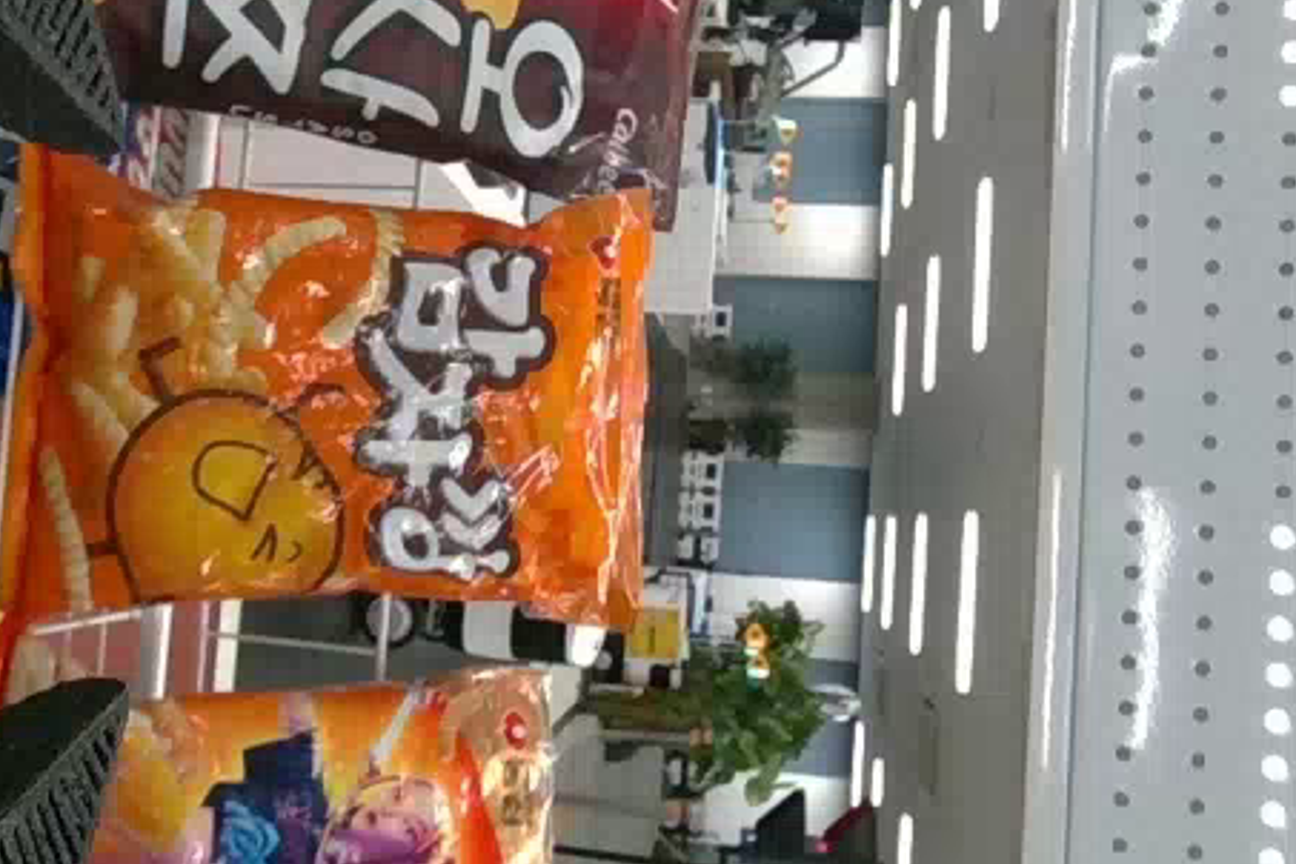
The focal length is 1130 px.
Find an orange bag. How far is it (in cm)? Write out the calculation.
Location: (287, 396)
Opposite edges: (22, 385), (642, 418)
Size in the image = √((642 − 22)² + (418 − 385)²) = 621 px
Actual size ≈ 22.1 cm
Distance from the camera = focal length × actual size ÷ size in the image = 1130 × 22.1 ÷ 621 = 40.2 cm
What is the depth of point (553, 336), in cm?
40.5
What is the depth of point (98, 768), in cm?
14.3
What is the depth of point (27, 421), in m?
0.361
